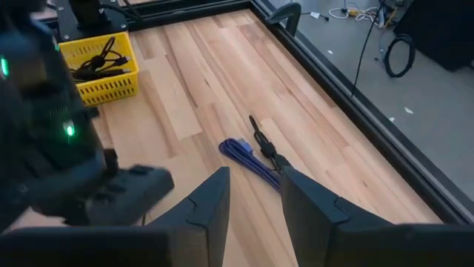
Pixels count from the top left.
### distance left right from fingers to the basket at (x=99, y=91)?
Something like 22.6 cm to the left.

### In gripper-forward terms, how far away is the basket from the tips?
Around 28.5 cm forward.

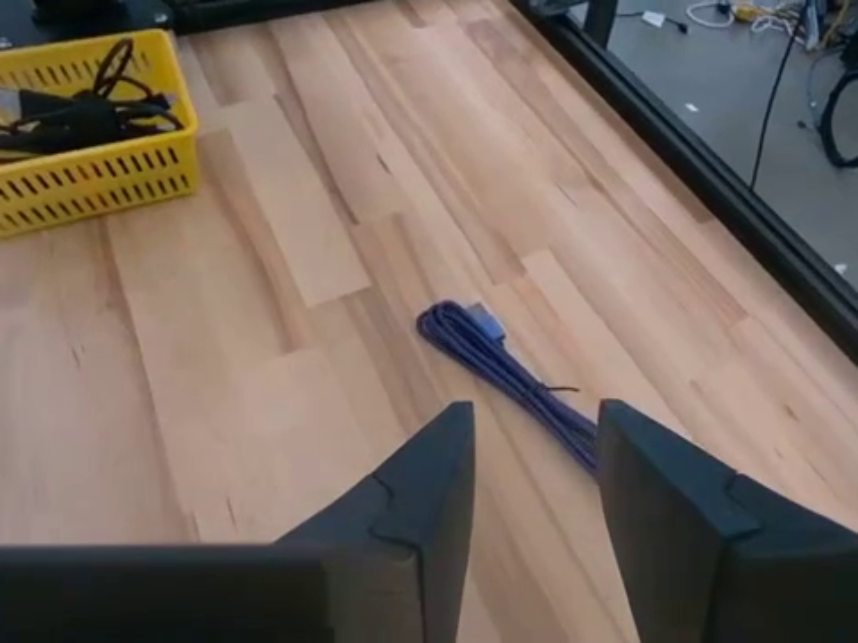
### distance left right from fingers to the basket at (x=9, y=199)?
Something like 28.4 cm to the left.

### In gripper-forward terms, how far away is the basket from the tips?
Around 23.7 cm forward.

